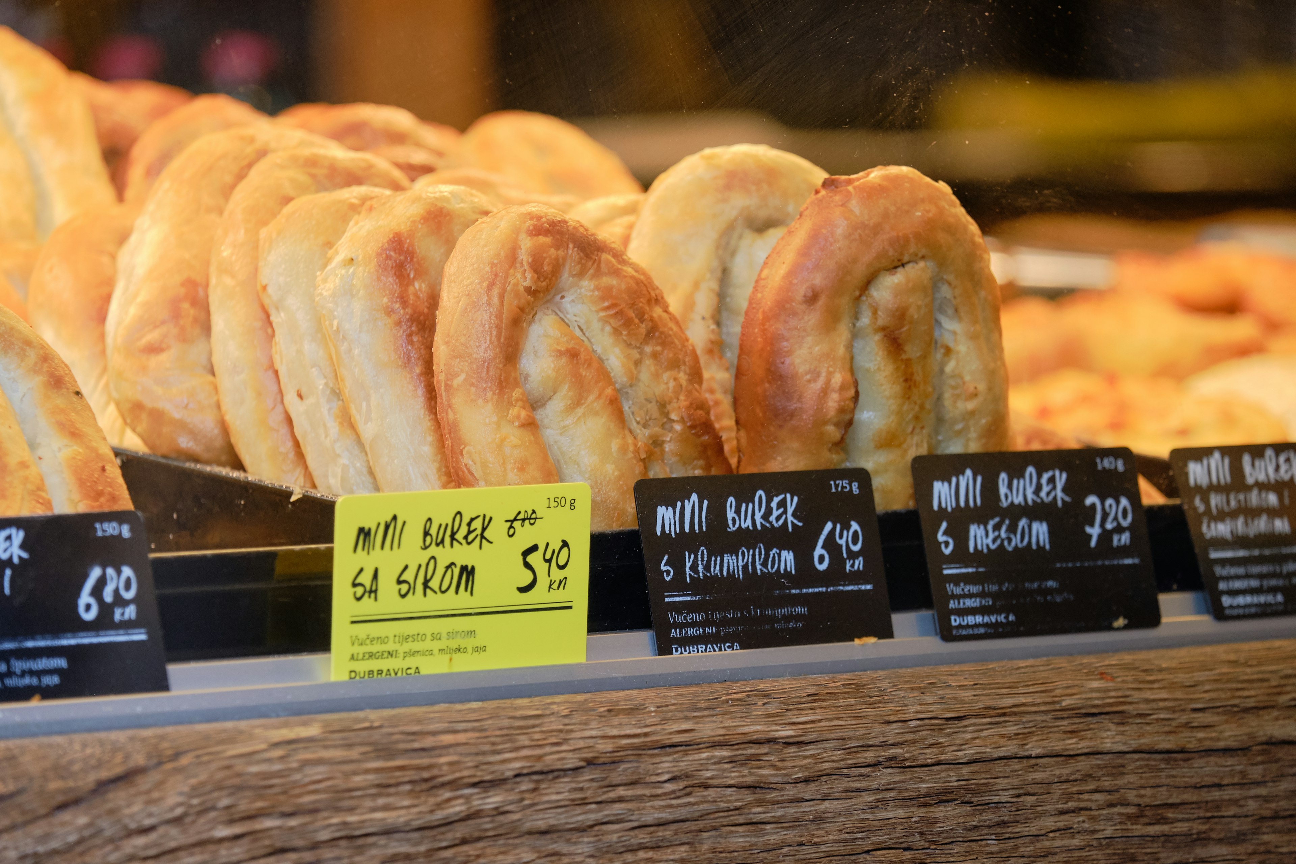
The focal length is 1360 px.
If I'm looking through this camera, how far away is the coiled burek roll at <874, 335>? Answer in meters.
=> 0.527 meters.
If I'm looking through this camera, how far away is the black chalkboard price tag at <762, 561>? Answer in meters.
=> 0.457 meters.
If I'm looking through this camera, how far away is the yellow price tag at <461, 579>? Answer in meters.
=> 0.423 meters.
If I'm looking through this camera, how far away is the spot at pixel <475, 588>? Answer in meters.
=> 0.425 meters.
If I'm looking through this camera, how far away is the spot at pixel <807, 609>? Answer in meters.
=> 0.461 meters.
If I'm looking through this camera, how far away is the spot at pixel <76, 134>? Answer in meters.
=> 0.684 meters.
